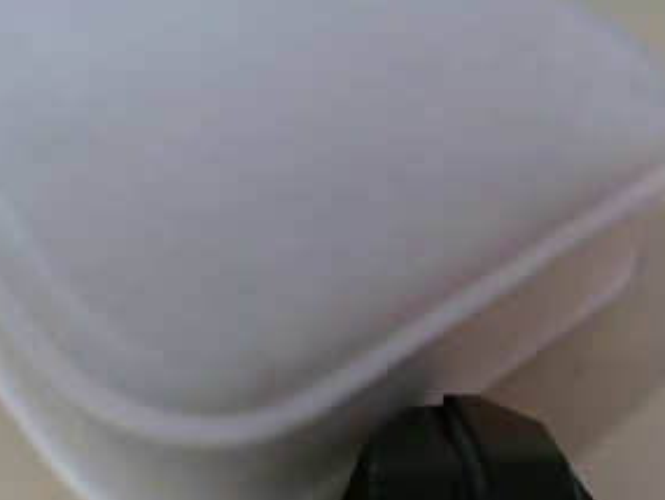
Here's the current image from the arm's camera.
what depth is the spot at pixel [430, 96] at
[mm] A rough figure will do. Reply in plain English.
In camera coordinates, the spot at pixel [430, 96] has a depth of 96 mm.
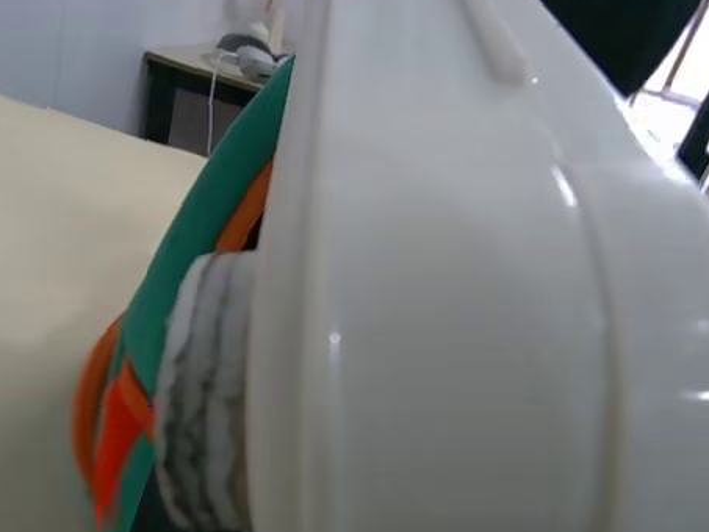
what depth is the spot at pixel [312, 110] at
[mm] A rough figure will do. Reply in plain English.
In camera coordinates, the spot at pixel [312, 110] has a depth of 75 mm.
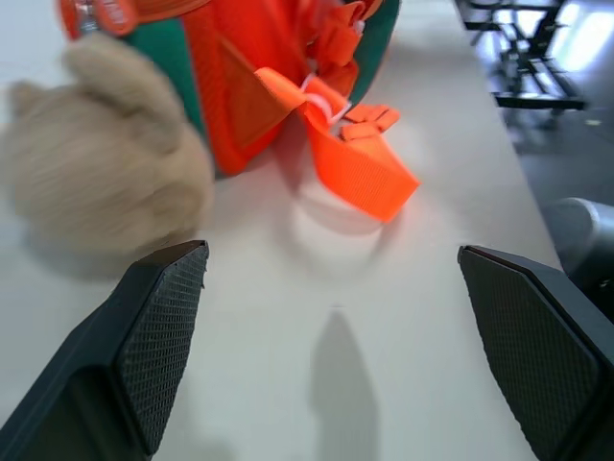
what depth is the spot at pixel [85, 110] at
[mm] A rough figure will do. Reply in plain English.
In camera coordinates, the spot at pixel [85, 110] has a depth of 138 mm.
